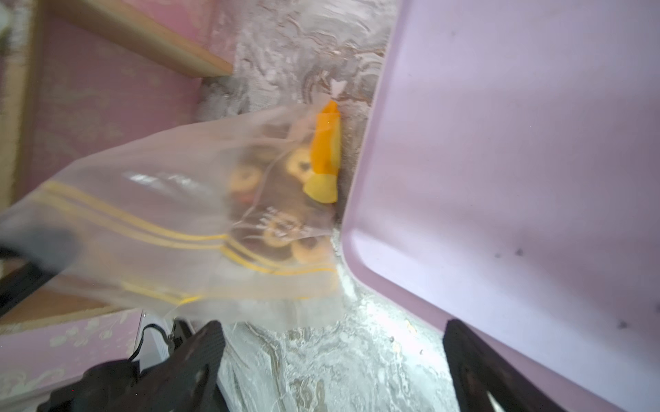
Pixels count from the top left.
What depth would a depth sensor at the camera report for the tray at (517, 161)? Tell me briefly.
Somewhere near 13.7 cm.
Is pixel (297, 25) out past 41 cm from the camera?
No.
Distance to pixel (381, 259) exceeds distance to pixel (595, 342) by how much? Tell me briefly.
About 7.4 cm.
